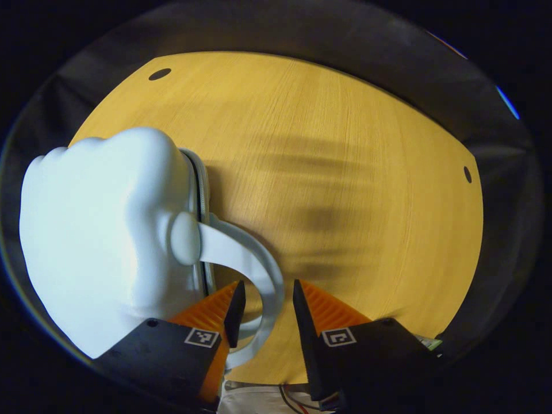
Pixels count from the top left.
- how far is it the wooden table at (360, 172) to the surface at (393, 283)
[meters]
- Roughly 0.187 m
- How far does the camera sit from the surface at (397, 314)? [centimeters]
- Roughly 19.8 cm
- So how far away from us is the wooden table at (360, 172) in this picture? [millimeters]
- Roughly 232 mm
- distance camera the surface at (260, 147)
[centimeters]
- Roughly 22.2 cm
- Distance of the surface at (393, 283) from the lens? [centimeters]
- Roughly 20.7 cm
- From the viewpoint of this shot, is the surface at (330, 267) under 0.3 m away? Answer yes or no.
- Yes
